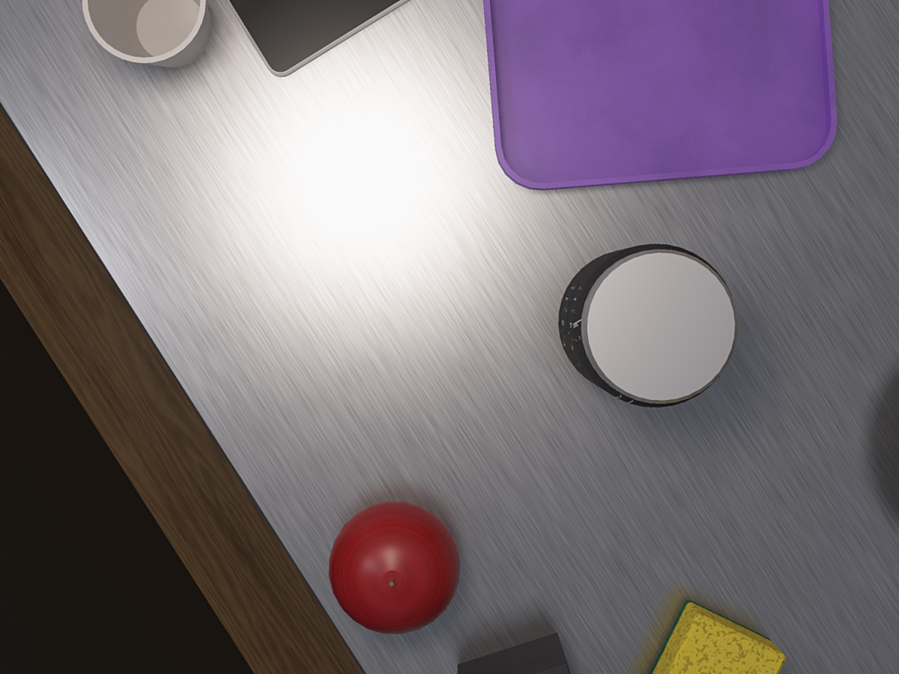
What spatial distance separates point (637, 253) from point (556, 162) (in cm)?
14.1

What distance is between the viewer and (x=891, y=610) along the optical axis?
2.829 ft

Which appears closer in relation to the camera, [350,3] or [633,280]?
[633,280]

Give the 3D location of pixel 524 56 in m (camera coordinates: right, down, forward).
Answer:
(0.046, -0.173, 0.848)

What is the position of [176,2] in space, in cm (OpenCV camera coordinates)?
(-16.8, -20.5, 84.5)

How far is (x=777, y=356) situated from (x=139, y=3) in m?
0.449

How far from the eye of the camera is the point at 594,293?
728mm

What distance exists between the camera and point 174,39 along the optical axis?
2.775 feet

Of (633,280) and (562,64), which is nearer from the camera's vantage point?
(633,280)

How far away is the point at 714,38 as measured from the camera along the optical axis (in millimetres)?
847

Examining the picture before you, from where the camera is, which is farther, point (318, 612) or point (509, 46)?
point (318, 612)

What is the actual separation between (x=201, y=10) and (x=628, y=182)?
10.78 inches

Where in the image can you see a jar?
(649, 324)

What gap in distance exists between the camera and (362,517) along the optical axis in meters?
0.811

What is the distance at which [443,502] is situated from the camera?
2.821 ft

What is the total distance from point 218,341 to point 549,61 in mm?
268

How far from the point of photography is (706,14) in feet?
2.778

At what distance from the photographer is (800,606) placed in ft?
2.829
